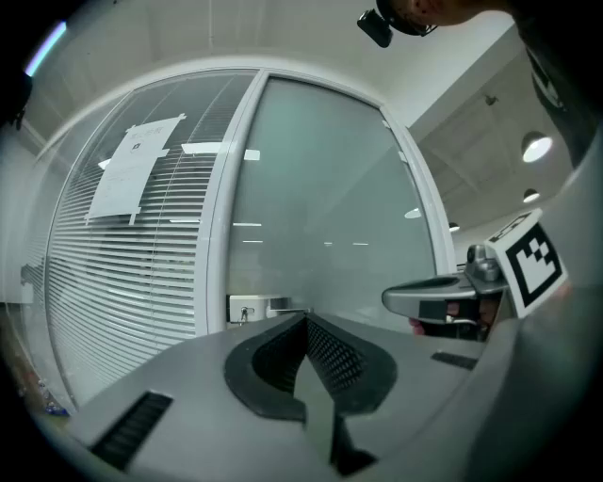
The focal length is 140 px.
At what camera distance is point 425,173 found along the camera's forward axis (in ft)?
2.150

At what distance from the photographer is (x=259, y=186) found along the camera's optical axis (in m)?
0.435

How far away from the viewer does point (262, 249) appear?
39.8 cm

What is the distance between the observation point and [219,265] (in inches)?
12.18

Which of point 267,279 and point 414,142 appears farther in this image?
point 414,142

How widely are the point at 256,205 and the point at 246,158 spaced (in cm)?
19.2

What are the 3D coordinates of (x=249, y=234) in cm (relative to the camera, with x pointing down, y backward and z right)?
(-1.9, -39.2, -15.3)

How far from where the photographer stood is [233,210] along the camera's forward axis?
1.266 ft

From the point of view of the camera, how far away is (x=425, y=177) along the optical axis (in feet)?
2.124

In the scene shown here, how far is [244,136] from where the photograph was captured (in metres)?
0.427

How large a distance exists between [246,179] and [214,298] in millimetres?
365

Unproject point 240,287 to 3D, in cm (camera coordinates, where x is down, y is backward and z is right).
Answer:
(12.4, -35.2, -16.5)

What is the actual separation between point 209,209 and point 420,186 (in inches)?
39.22

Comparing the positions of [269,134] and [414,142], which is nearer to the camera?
[269,134]

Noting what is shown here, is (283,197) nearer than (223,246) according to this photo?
No

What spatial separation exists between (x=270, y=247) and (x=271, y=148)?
38.6cm

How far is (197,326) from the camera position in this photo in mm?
256

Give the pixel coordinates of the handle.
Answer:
[268,308]
